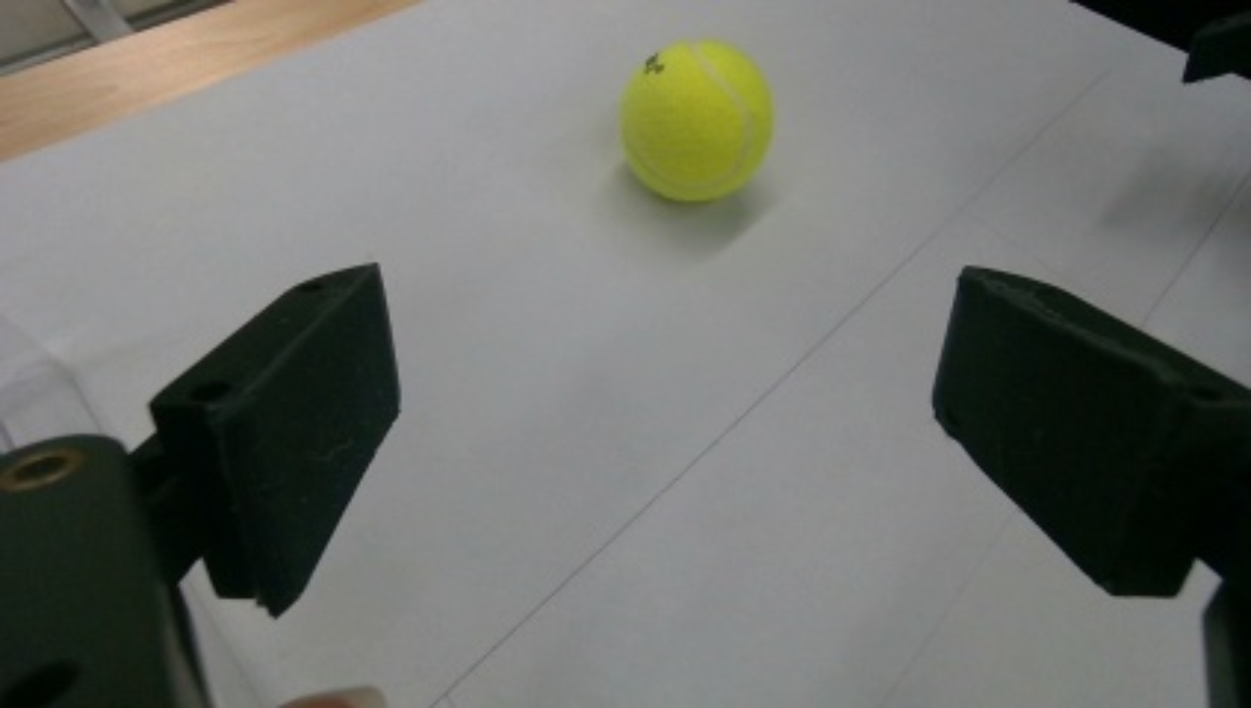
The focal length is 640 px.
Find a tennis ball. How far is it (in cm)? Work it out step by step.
Location: (697, 101)
Edge pixels: (696, 42), (696, 199)
Apparent span = 199 - 42 = 157 px
Real span ≈ 6.1 cm
Depth = focal length · real span / apparent span = 640 · 6.1 / 157 = 24.9 cm
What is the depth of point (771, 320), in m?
0.267
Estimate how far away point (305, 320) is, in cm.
7.9
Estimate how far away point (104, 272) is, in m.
0.248
